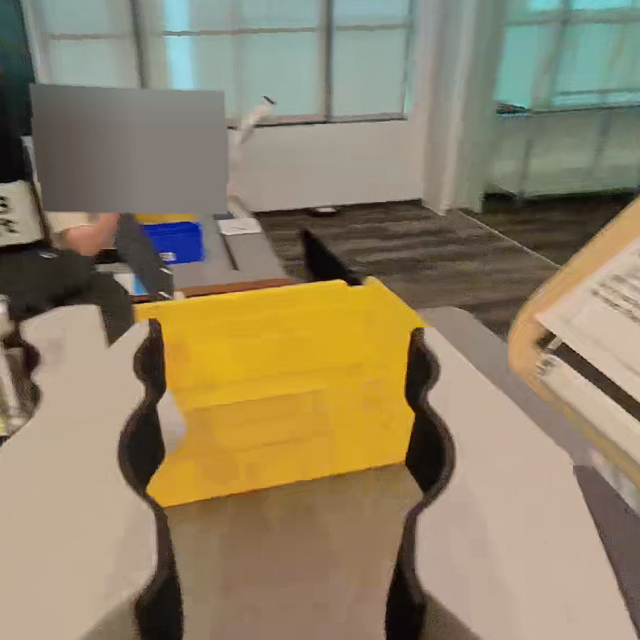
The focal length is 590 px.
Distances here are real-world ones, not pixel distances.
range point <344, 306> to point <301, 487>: 23cm
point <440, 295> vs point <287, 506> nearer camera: point <287, 506>
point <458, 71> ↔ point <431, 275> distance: 197cm
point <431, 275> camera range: 418cm
